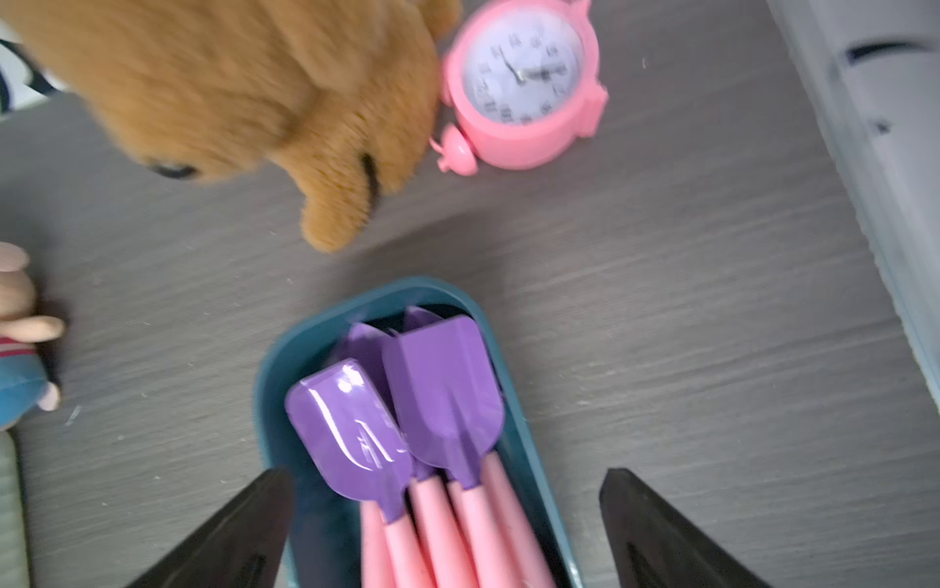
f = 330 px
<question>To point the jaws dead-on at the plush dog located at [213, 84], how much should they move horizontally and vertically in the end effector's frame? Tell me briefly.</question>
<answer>Go 10.1 centimeters to the left and 10.0 centimeters up.</answer>
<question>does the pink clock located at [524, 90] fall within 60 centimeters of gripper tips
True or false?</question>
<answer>true</answer>
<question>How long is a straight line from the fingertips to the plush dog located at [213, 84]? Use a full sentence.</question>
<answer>Right now, the plush dog located at [213, 84] is 17.1 centimeters from the gripper tips.</answer>
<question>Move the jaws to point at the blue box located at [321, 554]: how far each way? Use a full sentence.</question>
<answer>The gripper is lined up with the blue box located at [321, 554] once it moves 8.9 centimeters to the left and 15.4 centimeters down.</answer>
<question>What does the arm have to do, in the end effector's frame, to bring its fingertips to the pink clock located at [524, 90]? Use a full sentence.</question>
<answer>The gripper should go 4.9 centimeters to the right, 10.6 centimeters up and 21.4 centimeters forward.</answer>
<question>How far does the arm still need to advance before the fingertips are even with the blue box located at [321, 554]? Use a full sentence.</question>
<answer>The axial distance from the jaws to the blue box located at [321, 554] is 6.2 centimeters.</answer>
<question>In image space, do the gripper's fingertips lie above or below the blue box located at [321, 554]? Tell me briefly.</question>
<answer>In the picture, the gripper's fingertips are above the blue box located at [321, 554].</answer>
